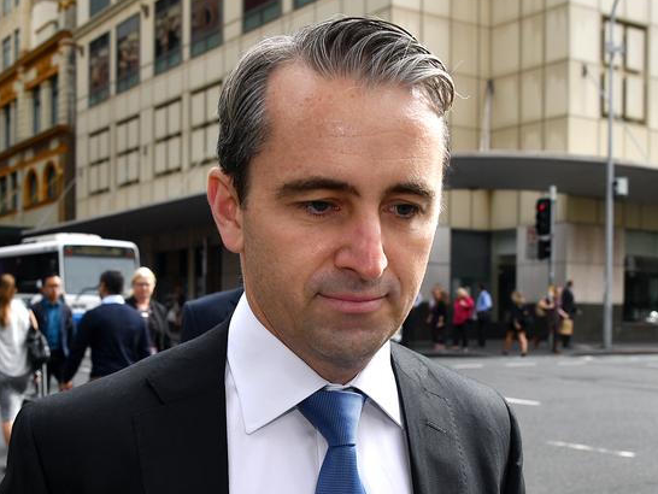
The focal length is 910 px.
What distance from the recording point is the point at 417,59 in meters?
1.47

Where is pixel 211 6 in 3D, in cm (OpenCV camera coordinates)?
(-413, -846, 3195)

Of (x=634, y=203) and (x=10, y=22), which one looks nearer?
(x=634, y=203)

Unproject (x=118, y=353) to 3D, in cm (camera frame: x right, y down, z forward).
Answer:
(-166, 84, 714)

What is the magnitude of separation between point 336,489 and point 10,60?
173 ft

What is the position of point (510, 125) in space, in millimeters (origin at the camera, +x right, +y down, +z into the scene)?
(5217, -3483, 26091)

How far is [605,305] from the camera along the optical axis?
2350 cm

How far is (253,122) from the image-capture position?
146 centimetres

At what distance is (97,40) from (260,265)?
41272 millimetres

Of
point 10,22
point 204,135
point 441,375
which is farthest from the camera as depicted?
point 10,22

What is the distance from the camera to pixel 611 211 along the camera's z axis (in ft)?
76.2

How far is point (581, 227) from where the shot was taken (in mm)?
25872

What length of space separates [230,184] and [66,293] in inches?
823

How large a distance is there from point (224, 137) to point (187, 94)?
107 ft

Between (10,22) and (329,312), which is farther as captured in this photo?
(10,22)

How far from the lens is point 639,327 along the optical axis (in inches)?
1055

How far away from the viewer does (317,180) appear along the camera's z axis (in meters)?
1.40

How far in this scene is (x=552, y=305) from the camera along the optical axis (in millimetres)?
22036

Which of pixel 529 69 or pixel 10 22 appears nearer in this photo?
pixel 529 69

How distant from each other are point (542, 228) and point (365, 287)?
20.7 meters

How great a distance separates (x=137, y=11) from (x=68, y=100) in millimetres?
7996

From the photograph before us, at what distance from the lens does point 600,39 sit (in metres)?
25.2

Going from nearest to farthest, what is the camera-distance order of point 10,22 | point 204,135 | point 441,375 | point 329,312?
point 329,312 < point 441,375 < point 204,135 < point 10,22
